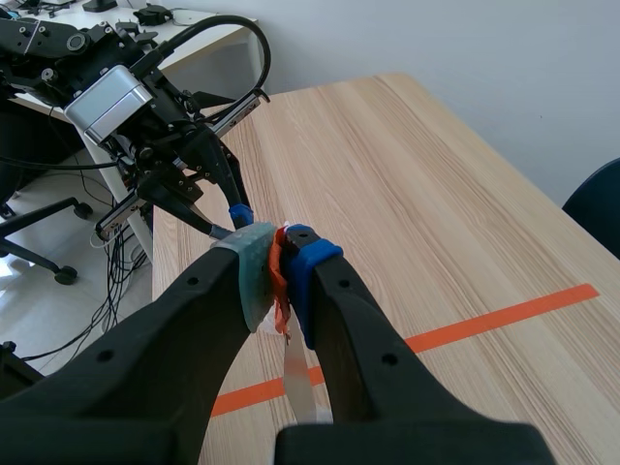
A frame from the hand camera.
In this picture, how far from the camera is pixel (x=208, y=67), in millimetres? 1415 millimetres.
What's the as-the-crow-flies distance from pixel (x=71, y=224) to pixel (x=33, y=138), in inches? 16.2 inches.
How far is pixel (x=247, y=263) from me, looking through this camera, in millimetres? 108 millimetres.
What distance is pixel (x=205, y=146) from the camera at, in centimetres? 29.8 centimetres.
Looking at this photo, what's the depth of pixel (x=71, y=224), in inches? 64.6 inches.
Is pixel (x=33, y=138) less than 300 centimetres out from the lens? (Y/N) Y.
